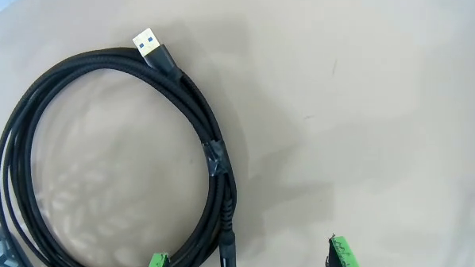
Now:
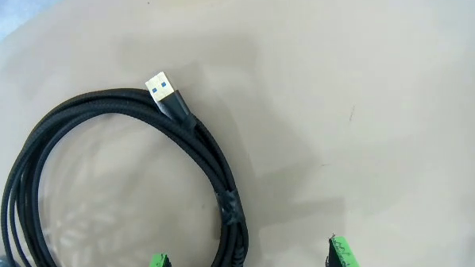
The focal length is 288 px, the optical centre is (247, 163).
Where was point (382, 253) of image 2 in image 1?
[373, 208]
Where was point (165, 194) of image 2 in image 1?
[154, 148]
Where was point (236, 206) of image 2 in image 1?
[222, 155]
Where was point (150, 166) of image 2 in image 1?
[139, 121]
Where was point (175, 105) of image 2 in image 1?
[161, 58]
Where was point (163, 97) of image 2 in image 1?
[149, 51]
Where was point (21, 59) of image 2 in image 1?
[16, 30]
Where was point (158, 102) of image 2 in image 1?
[145, 56]
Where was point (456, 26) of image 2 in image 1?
out of view
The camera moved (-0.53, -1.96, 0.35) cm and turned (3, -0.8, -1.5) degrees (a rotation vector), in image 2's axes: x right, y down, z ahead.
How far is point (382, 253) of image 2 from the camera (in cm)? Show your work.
In image 1: (373, 208)
Lens distortion: too large to triangulate
Depth by eye ~ 18.7 cm
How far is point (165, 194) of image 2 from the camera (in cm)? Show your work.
In image 1: (154, 148)
Lens distortion: small
With the camera's turn undone = (154, 148) rotated by (-3, 0.8, 1.5) degrees = (159, 161)
Parallax in y = 161 - 194 = -33 px
Pixels from centre = 161 - 163 = -2 px
Depth = (focal length * move down - pixels from centre * move ahead) / parallax = (288 * (-1.96) - (-2) * 0.35) / (-33) = (-564.48 - (-0.7)) / (-33) = -563.78 / (-33) = 17.1 cm
